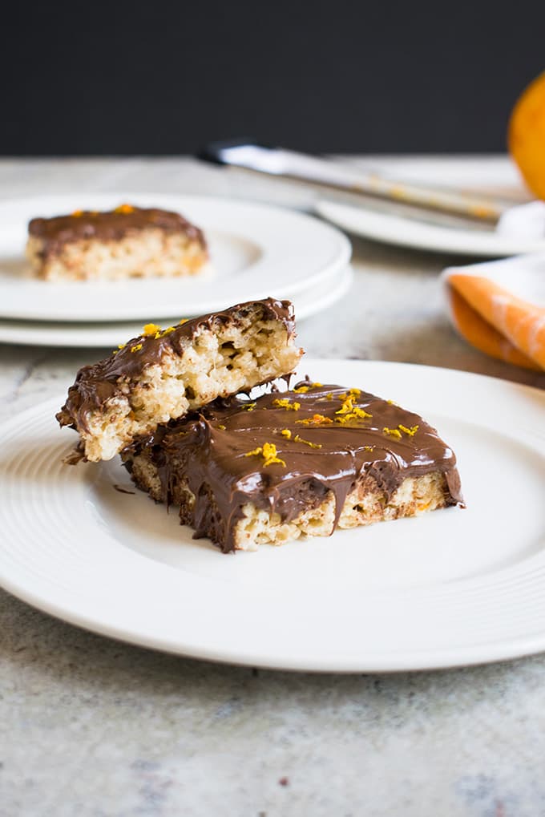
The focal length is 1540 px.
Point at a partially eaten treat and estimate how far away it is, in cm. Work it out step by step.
Location: (296, 465)
Edge pixels: (129, 470), (455, 460)
Span in the image = √((455 - 129)² + (470 - 460)²) = 326 px
Real span ≈ 9.5 cm
Depth = focal length · real span / span in the image = 1540 · 9.5 / 326 = 44.9 cm
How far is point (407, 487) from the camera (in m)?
0.45
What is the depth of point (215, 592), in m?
0.40
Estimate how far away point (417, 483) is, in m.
0.46
